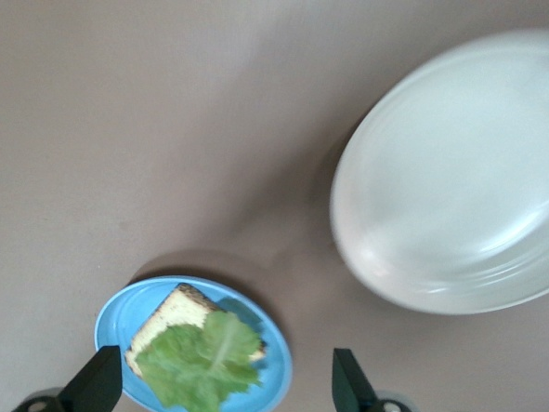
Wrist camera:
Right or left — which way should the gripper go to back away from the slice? right
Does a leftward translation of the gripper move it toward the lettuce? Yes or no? yes
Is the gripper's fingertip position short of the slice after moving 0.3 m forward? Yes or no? no
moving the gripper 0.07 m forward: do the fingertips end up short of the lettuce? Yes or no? yes
